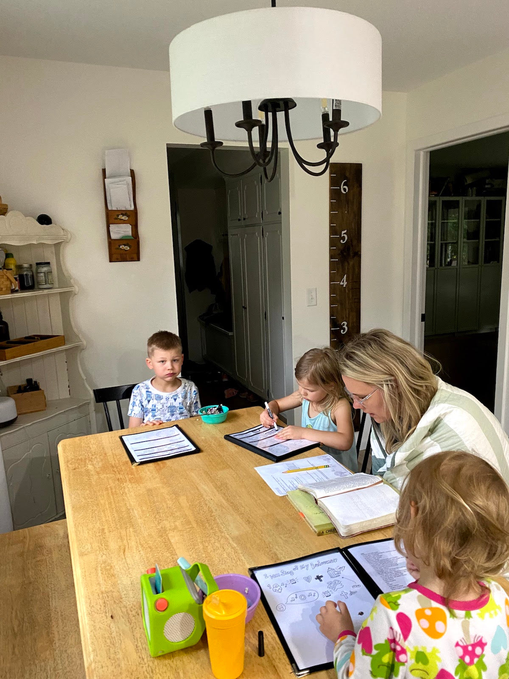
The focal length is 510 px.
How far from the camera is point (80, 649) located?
1.34 m

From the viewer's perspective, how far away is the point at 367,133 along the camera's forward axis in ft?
11.5

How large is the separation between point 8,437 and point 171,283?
125cm

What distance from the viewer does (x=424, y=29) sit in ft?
7.97

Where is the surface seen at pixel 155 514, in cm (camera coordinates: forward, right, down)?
(143, -28, 49)

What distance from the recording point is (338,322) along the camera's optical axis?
3.62m

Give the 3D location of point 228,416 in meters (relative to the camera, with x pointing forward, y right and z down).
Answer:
(2.26, -0.12, 0.34)

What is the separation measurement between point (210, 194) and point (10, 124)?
359cm

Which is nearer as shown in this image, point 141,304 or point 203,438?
point 203,438

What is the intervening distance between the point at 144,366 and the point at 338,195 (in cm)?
173

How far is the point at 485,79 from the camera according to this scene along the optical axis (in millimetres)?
2895

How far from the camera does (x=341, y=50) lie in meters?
1.00

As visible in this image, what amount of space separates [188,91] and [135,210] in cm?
201

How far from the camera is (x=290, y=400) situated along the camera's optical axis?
90.8 inches

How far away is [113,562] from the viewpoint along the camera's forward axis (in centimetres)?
122

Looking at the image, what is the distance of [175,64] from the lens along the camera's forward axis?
1.08 m

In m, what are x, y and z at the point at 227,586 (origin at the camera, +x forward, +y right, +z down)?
(1.04, -0.05, 0.50)

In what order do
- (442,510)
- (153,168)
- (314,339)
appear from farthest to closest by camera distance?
1. (314,339)
2. (153,168)
3. (442,510)

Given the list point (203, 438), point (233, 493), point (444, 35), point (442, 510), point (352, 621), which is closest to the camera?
point (442, 510)

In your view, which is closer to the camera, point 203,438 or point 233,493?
point 233,493

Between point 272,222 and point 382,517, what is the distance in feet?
9.43

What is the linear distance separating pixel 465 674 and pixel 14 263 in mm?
2580

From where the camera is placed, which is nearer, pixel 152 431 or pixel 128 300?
pixel 152 431
